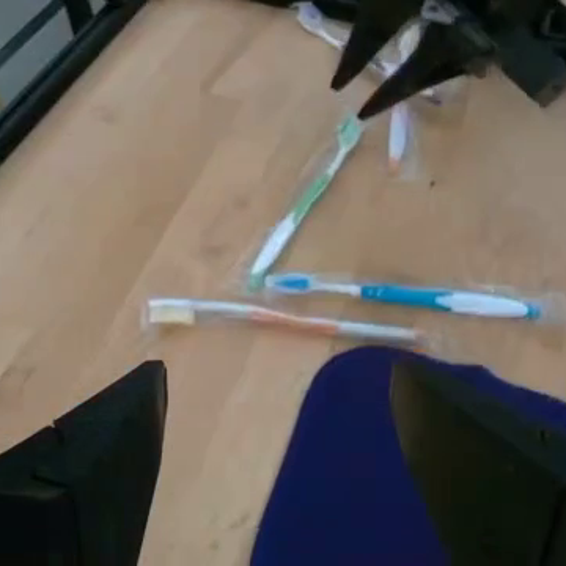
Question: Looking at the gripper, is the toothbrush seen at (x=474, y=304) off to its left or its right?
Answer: Right

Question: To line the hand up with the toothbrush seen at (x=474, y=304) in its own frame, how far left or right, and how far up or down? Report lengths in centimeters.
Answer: 15.2 cm to the right, 7.0 cm down

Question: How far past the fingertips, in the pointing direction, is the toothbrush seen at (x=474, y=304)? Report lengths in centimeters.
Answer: 21.7 cm

